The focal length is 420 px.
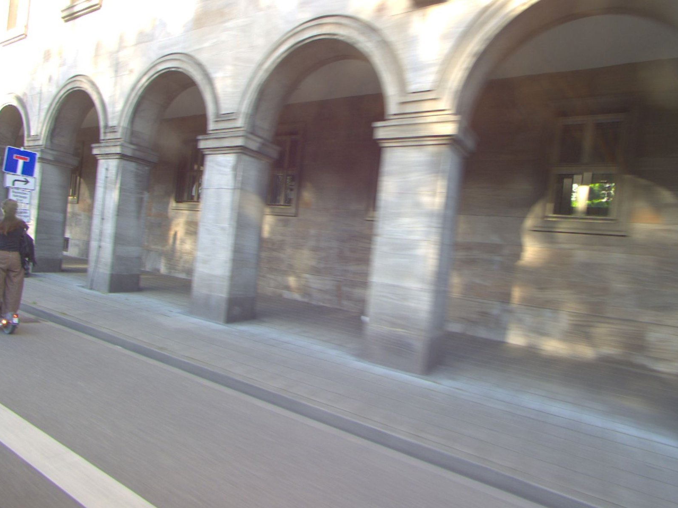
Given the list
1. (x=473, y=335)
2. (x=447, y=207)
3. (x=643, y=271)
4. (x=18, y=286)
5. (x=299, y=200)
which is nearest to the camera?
(x=447, y=207)

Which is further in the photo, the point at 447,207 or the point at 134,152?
the point at 134,152

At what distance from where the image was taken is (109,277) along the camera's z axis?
918 cm

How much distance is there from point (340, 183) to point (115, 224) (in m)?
5.10

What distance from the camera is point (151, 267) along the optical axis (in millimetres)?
14109

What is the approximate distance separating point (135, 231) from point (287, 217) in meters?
3.58

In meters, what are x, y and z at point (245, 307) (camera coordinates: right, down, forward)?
(-1.67, 0.93, 7.54)

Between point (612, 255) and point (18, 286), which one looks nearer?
point (18, 286)

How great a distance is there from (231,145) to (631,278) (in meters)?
7.16

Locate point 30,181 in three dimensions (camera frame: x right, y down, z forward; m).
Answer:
(-7.55, -1.70, 10.53)

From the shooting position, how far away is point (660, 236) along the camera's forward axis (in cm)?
679

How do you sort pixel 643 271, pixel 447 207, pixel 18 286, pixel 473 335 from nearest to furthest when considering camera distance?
pixel 447 207 < pixel 18 286 < pixel 643 271 < pixel 473 335

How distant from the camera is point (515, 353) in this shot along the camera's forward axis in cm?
719

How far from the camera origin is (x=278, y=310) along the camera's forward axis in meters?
9.14

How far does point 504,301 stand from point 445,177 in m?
3.77

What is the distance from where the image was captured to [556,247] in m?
7.61

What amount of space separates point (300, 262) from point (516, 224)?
17.3 ft

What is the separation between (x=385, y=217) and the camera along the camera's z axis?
18.6 feet

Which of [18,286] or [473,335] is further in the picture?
[473,335]

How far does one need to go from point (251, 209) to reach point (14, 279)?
3.50 metres

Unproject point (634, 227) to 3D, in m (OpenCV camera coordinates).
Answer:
(5.02, -0.43, 6.96)

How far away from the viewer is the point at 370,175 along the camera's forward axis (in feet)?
32.1

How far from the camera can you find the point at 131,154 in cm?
929
